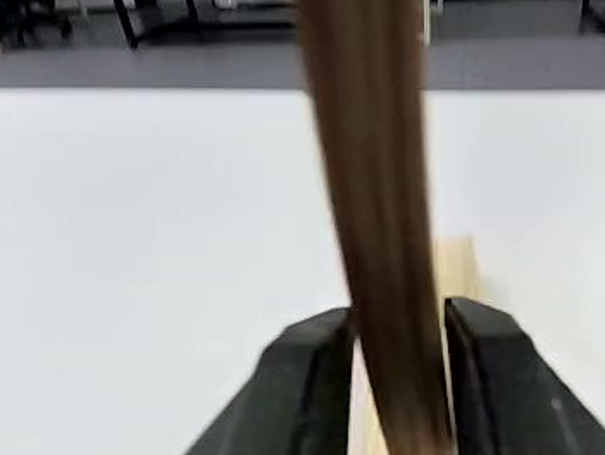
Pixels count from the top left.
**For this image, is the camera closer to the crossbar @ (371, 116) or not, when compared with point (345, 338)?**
Yes.

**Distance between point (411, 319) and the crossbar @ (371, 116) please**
Roughly 3.0 centimeters.

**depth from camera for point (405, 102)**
Roughly 6.2 centimeters.

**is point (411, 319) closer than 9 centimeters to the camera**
Yes.

